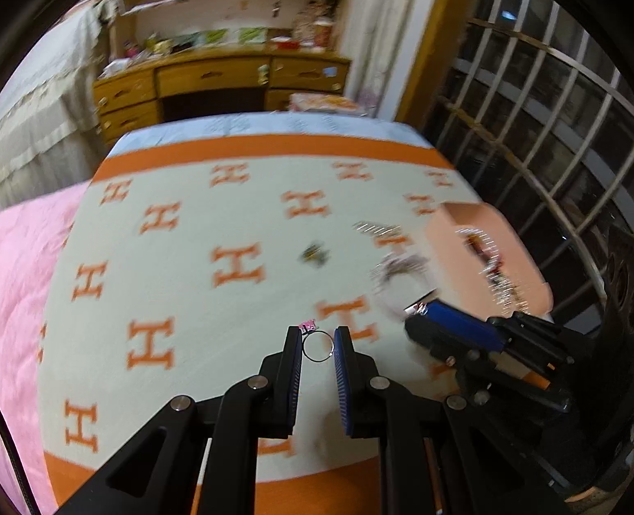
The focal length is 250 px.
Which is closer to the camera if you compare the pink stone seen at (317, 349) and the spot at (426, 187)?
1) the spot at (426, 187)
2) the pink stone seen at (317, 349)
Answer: 2
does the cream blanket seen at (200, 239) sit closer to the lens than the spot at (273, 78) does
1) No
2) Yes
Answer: 2
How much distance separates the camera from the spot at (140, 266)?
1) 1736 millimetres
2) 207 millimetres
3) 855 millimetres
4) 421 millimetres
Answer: 2
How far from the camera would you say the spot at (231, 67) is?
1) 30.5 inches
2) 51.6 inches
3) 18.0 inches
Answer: 1
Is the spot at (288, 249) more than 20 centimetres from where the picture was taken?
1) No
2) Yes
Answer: 2
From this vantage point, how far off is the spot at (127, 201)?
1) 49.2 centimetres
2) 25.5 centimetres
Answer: 2
